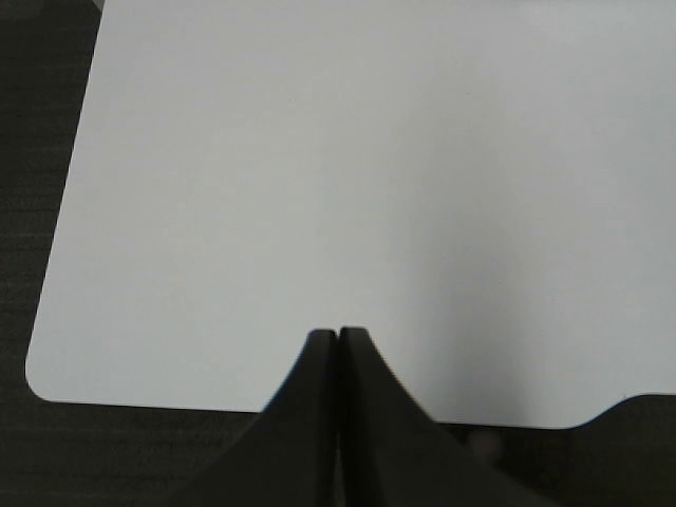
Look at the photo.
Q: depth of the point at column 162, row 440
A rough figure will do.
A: 37 centimeters
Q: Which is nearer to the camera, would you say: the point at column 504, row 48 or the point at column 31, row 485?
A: the point at column 31, row 485
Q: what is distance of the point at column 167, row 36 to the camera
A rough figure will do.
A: 49 centimeters
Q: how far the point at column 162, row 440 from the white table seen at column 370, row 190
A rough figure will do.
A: 24 centimeters
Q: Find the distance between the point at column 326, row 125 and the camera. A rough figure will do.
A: 44 centimeters
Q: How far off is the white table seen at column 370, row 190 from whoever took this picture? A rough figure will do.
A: 41 centimeters
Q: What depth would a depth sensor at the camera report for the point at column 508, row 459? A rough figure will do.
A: 34 centimeters
